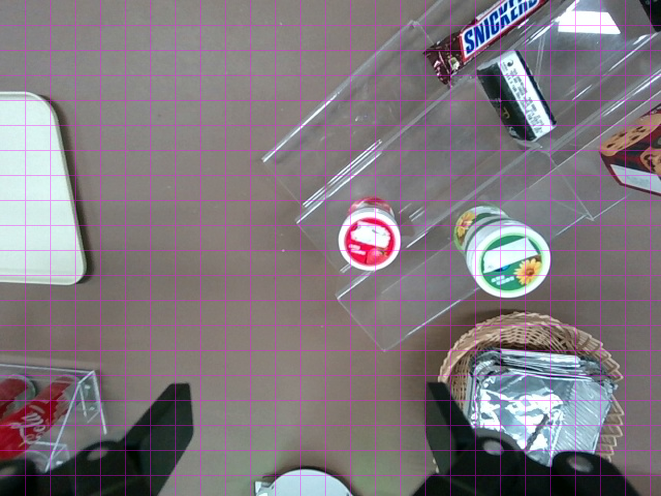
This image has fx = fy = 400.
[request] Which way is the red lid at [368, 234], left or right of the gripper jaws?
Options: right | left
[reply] right
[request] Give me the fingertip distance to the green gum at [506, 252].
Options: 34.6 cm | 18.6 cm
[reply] 18.6 cm
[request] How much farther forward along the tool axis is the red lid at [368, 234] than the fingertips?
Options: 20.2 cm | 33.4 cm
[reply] 20.2 cm
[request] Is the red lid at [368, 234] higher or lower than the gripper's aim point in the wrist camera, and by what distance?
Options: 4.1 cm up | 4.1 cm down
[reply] 4.1 cm up
